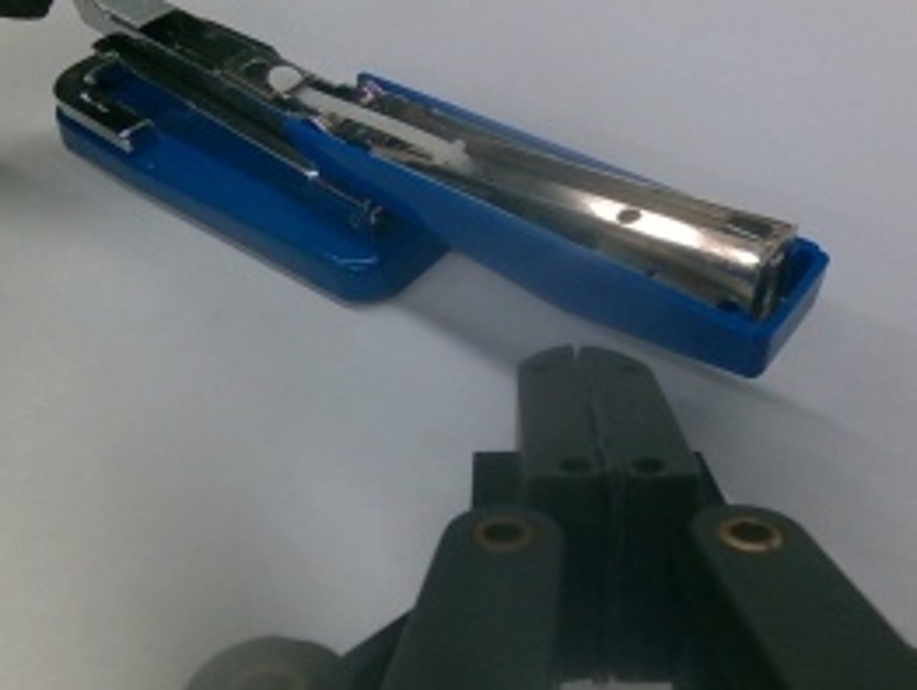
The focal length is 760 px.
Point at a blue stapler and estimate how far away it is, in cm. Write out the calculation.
Position in the image: (355, 180)
Opposite edges: (378, 295), (452, 106)
Span in pixels = √((452 - 378)² + (295 - 106)²) = 203 px
Physical span ≈ 4.4 cm
Depth = focal length × physical span / span in pixels = 760 × 4.4 / 203 = 16.5 cm
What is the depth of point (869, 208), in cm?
18.3
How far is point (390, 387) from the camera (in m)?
0.157
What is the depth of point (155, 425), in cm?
15.4
